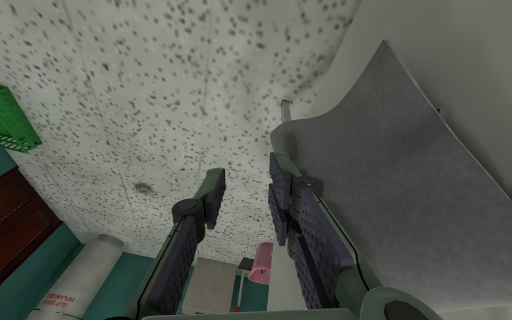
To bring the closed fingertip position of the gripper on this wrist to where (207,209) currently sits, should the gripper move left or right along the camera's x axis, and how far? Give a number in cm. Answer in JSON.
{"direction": "left", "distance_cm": 2.0}

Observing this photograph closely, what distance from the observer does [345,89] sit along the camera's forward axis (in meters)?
0.243

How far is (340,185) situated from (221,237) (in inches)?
78.15

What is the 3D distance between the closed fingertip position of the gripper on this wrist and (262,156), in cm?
103.9

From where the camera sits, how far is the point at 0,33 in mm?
853

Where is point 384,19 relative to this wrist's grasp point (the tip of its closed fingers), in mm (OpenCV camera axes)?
(143, -170, 68)

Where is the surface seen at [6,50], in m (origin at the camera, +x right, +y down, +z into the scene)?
(-1.215, -0.533, 0.900)

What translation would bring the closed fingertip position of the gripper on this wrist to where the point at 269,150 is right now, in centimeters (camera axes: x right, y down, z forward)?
(8.9, -7.9, 100.2)

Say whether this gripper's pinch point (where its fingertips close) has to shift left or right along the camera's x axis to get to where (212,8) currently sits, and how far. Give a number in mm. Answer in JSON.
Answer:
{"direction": "left", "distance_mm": 163}

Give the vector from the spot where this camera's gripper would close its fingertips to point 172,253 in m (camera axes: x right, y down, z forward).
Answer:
(-0.024, 0.013, -0.063)

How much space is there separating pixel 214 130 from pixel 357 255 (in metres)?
1.079

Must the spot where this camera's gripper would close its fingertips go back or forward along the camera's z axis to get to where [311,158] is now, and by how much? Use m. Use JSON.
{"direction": "forward", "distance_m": 0.023}

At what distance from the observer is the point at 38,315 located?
5.044ft

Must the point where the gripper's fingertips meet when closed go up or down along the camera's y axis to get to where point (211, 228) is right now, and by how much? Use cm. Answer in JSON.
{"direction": "down", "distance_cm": 1.7}

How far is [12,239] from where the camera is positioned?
1574 mm

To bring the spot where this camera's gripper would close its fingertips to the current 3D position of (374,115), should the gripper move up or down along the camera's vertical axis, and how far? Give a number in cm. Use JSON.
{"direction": "up", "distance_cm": 5.2}

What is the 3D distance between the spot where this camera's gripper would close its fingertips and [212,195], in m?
0.031

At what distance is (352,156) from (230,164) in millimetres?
1132

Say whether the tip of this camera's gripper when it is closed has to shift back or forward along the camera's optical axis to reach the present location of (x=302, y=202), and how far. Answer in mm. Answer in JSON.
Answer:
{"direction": "back", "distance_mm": 45}

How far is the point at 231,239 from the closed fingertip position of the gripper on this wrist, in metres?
1.966
